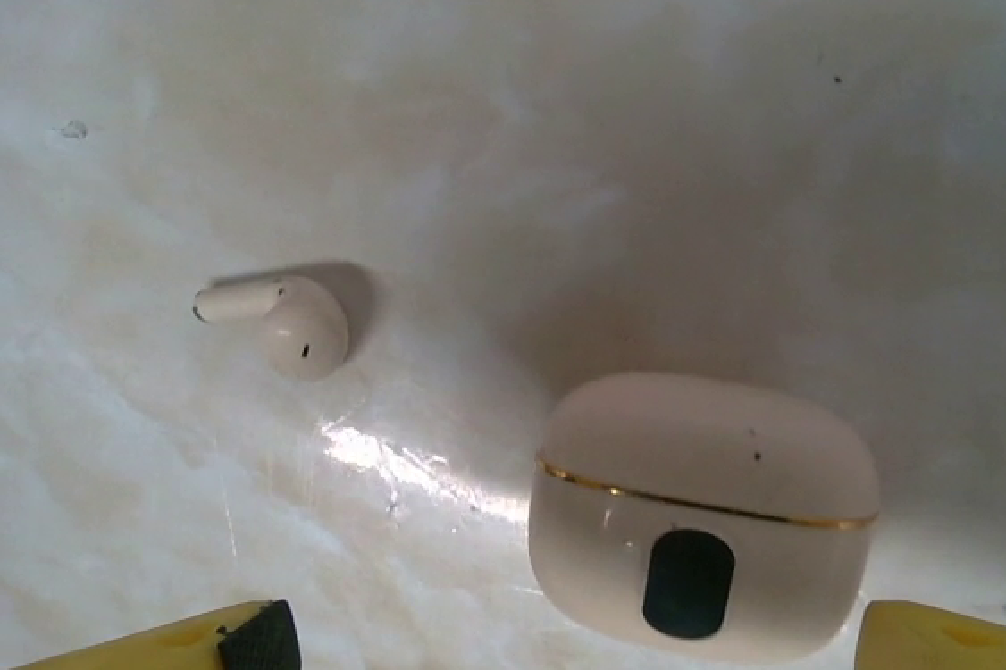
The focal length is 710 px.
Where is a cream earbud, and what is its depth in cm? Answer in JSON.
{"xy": [304, 317], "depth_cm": 12.3}
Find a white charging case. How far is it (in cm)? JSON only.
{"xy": [704, 510], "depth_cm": 10.2}
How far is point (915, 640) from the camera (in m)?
0.08
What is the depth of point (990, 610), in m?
0.12
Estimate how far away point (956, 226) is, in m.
0.11
